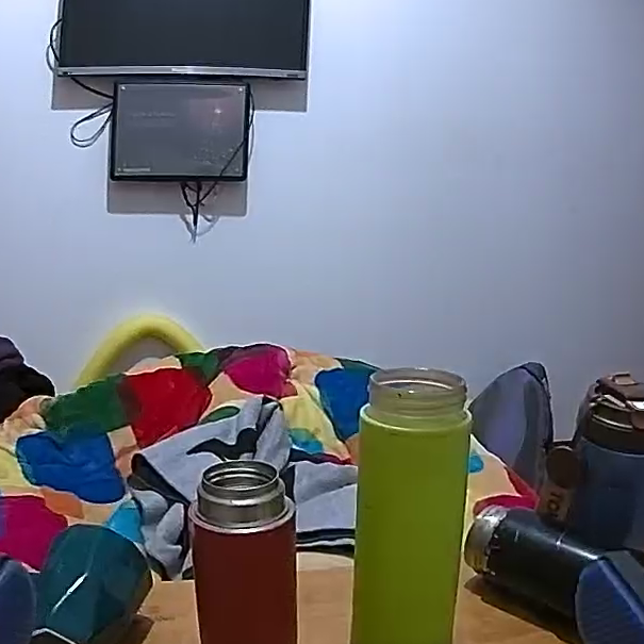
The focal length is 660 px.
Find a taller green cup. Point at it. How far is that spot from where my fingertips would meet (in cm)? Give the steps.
Where the fingertips would meet: pixel (307, 544), depth ~ 13.1 cm
Taller green cup: pixel (415, 422), depth ~ 34.1 cm
Ahead = object depth - fingertip depth = 34.1 - 13.1 = 21.0 cm
Right of the fingertips ~ 5.7 cm
Down from the fingertips ~ -1.0 cm
Total distance = sqrt(ahead**2 + right**2 + down**2) = sqrt(21.0**2 + 5.7**2 + (-1.0)**2) = 21.8 cm
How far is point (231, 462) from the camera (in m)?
0.379
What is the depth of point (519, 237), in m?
2.149
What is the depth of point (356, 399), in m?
1.140
